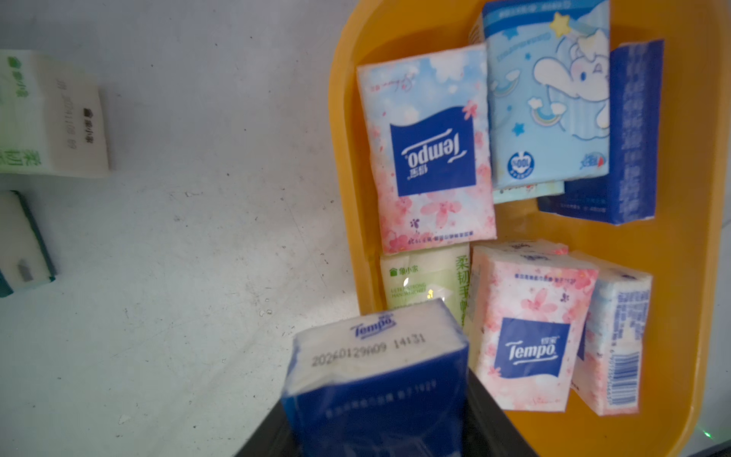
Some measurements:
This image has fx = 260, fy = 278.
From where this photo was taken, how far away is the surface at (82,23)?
13.3 centimeters
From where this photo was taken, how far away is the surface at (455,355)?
6.5 centimeters
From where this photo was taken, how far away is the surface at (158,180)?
15.0 centimeters
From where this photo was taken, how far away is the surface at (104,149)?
14.4 centimeters
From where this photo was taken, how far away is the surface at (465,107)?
10.2 centimeters
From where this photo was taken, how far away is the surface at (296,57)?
14.2 centimeters
